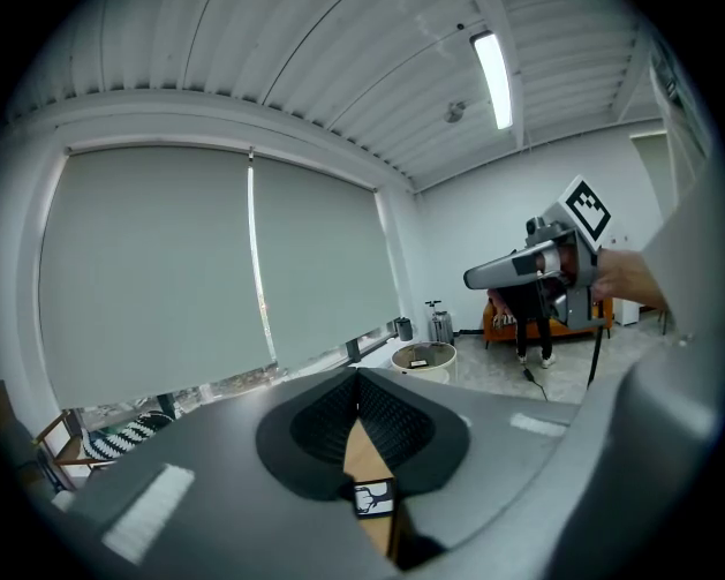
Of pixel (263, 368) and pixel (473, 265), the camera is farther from pixel (473, 265).
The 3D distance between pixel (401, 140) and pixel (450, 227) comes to 1.62 meters.
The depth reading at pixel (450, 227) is 2.73 meters.
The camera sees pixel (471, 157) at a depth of 2.11 meters.
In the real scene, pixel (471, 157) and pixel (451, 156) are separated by 0.36 meters, point to point.
